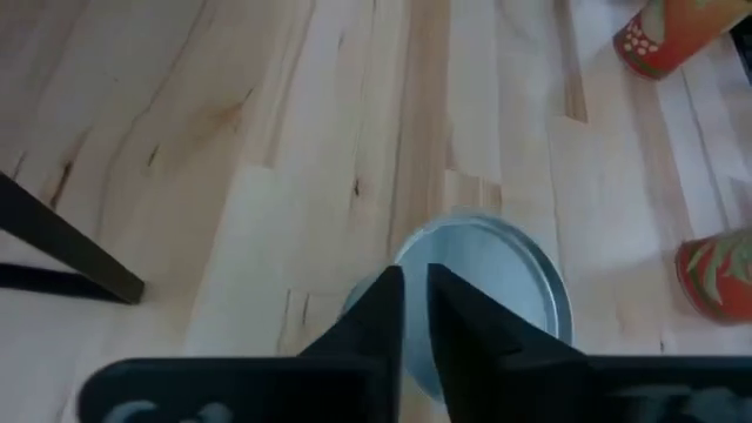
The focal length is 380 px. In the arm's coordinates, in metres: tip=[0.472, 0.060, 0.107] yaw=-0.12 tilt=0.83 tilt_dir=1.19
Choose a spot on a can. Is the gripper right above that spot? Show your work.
Can: at (713, 259)
Where the gripper would land: (348, 333)
Offset right in the picture ~ 0.260 m
Offset up in the picture ~ 0.058 m
Picture right, in the arm's axes = (cos(yaw), sin(yaw)) = (cos(-0.12), sin(-0.12)) = (0.993, -0.120)
Picture up, in the arm's axes = (-sin(yaw), cos(yaw)) = (0.120, 0.993)
Move = offset right * picture right + offset up * picture up = 0.260 * (0.993, -0.120) + 0.058 * (0.120, 0.993) = (0.265, 0.026) m
Target = tip + move = (0.472, 0.060) + (0.265, 0.026) = (0.737, 0.086) m
Length of the move = sqrt(0.265**2 + 0.026**2) = 0.266 m
Lined up (within 0.02 m)? 0.266 >= 0.02, so no
